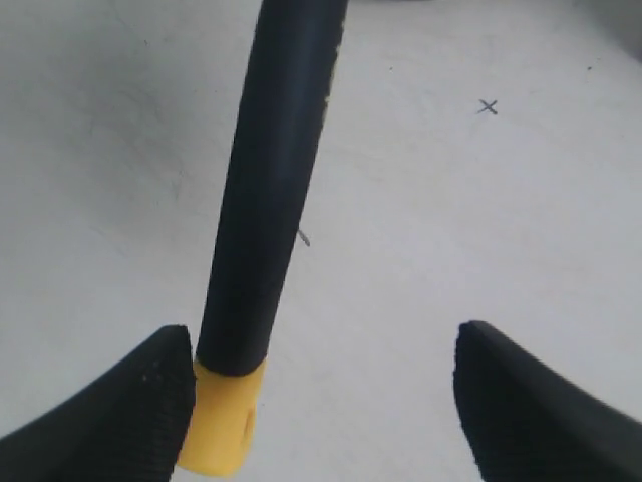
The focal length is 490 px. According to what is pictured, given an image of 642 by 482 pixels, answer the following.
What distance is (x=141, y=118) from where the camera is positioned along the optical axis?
0.973ft

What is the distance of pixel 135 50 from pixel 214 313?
0.783 ft

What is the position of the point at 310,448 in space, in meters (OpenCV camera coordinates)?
(-0.004, 0.103, 0.226)

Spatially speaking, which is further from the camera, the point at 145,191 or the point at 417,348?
the point at 145,191

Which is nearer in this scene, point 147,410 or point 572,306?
point 147,410

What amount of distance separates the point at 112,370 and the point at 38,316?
0.797 feet

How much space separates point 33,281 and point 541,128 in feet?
0.965

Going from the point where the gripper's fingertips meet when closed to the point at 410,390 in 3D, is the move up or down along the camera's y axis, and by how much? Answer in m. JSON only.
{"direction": "down", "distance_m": 0.039}

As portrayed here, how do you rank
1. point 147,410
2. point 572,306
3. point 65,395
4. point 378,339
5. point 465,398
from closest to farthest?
point 147,410, point 465,398, point 572,306, point 378,339, point 65,395

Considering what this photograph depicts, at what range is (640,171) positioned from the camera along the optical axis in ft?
0.648

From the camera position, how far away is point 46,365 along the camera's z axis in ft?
0.949

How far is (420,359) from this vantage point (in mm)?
215

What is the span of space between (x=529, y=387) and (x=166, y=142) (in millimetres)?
248

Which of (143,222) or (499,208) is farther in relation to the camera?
(143,222)

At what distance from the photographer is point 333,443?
223 mm

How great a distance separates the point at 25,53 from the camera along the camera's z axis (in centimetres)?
34.4

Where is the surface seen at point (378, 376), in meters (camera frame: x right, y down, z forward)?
(0.026, 0.069, 0.221)

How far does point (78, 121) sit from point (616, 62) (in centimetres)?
29.5

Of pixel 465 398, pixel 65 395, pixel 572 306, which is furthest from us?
pixel 65 395

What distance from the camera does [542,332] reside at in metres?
0.200

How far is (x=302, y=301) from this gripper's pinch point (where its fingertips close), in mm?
120

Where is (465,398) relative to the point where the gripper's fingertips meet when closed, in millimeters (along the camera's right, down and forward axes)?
(32, 6, -7)

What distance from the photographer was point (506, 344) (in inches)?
4.05

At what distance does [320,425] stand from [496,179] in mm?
135

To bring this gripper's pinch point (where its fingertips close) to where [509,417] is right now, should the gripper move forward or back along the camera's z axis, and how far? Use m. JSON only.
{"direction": "back", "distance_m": 0.028}

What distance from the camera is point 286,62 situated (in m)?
0.108

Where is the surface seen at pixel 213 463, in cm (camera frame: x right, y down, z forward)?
(-2.8, 6.5, 13.4)
